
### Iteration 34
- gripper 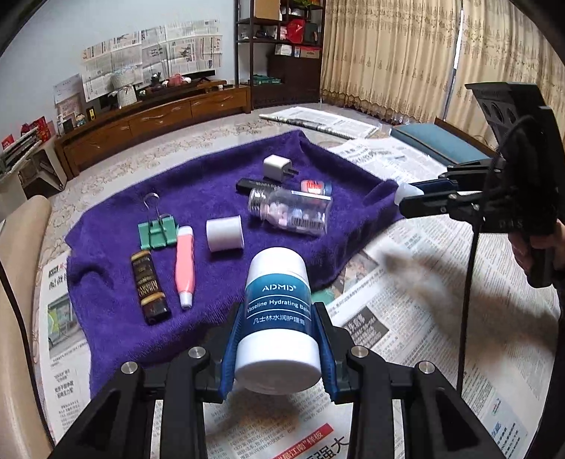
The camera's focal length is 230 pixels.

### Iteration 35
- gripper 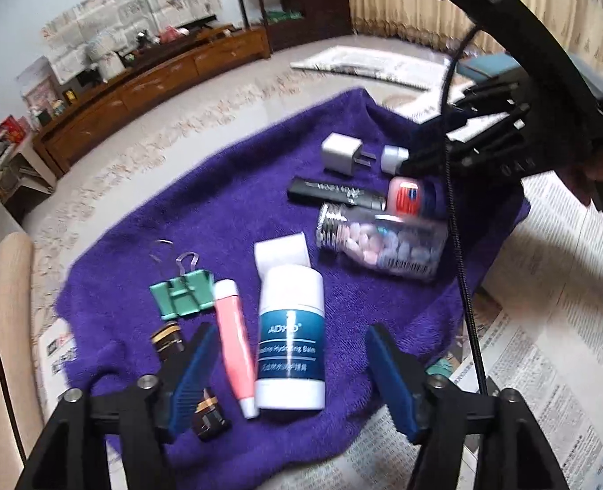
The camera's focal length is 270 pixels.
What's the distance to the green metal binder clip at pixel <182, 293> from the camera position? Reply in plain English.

The green metal binder clip at pixel <182, 293> lies at roughly 16.7cm from the camera.

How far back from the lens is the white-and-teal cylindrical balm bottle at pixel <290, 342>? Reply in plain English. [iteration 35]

The camera's distance to the white-and-teal cylindrical balm bottle at pixel <290, 342> comes out to 12.2cm.

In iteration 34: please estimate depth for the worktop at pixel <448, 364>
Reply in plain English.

The camera is separated from the worktop at pixel <448, 364> by 13.0cm.

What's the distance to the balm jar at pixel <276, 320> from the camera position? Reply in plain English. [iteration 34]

The depth at the balm jar at pixel <276, 320> is 8.9cm.

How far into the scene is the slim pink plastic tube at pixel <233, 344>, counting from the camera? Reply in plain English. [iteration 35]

The slim pink plastic tube at pixel <233, 344> has a depth from the camera of 14.7cm.

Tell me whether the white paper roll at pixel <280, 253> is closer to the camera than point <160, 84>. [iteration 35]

Yep.

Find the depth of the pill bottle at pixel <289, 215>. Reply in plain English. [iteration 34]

The pill bottle at pixel <289, 215> appears at a camera distance of 22.0cm.

